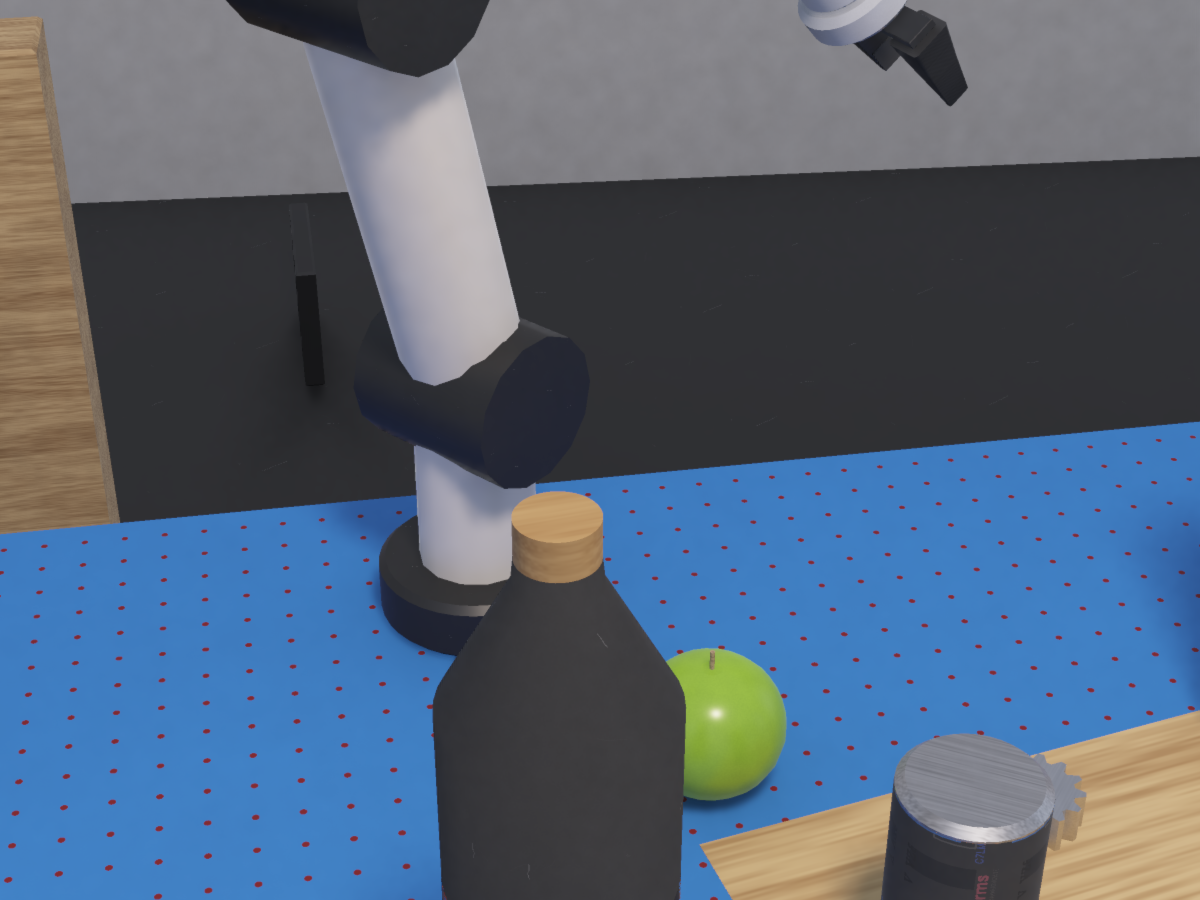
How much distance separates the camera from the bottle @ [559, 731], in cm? 64.5cm
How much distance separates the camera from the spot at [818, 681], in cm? 106.4cm
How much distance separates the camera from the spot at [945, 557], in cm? 116.2cm
